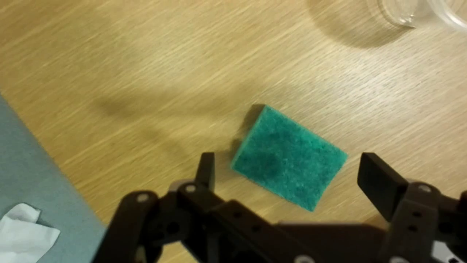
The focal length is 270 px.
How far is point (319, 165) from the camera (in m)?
0.230
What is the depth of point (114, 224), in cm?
9.3
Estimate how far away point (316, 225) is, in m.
0.095
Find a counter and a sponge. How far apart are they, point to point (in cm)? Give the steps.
Counter: at (153, 55), depth ~ 22.2 cm
Sponge: at (290, 159), depth ~ 22.7 cm
Gap across the image ~ 14.4 cm
Depth gap = 22.7 - 22.2 = 0.5 cm
Total distance = sqrt(gap across the image**2 + depth gap**2) = sqrt(14.4**2 + 0.5**2) = 14.4 cm
